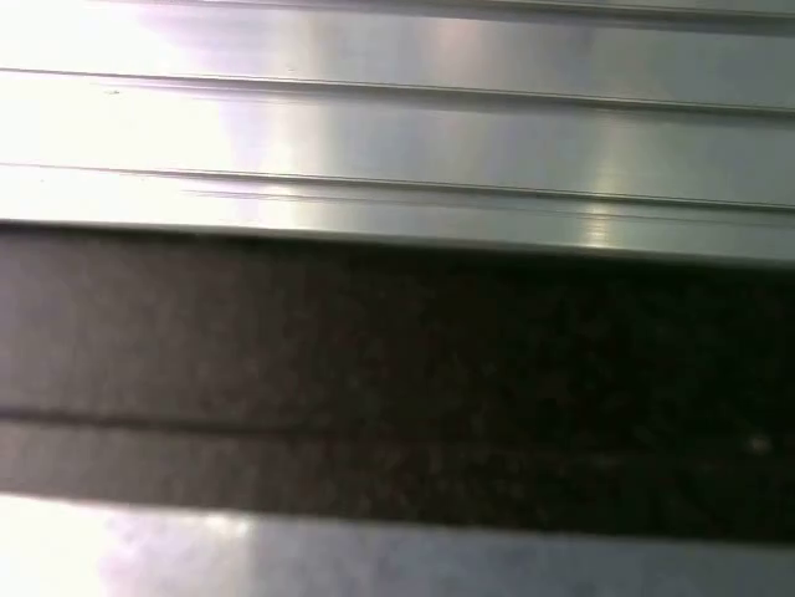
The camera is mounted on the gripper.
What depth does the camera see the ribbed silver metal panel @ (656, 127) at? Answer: 19.5 cm
